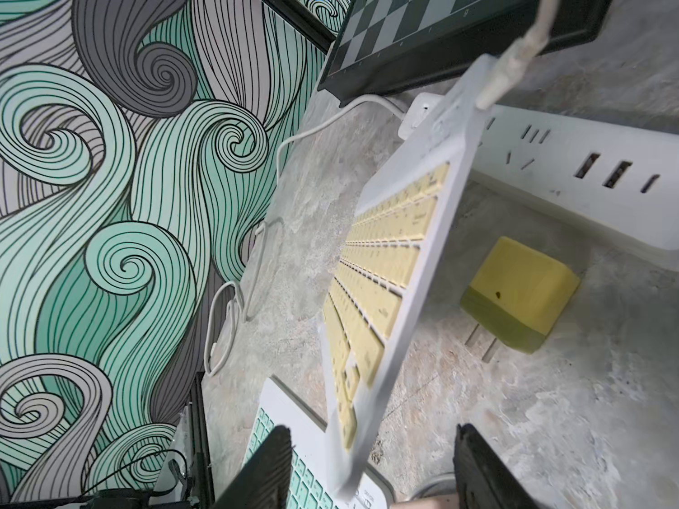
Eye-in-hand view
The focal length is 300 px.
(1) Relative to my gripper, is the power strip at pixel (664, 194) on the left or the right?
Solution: Right.
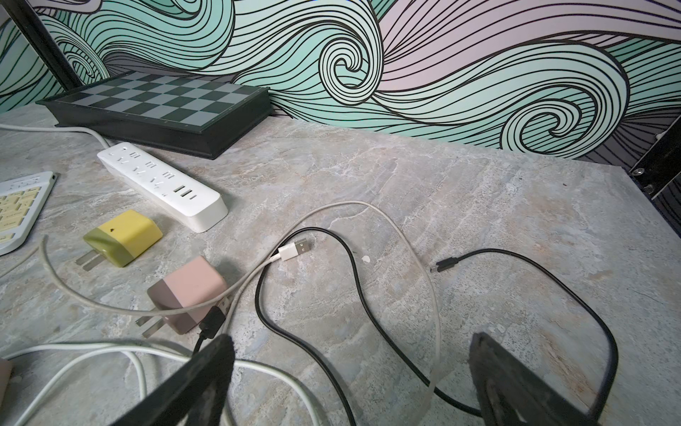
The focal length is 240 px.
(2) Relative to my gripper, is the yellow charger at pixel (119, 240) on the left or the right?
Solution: Left.
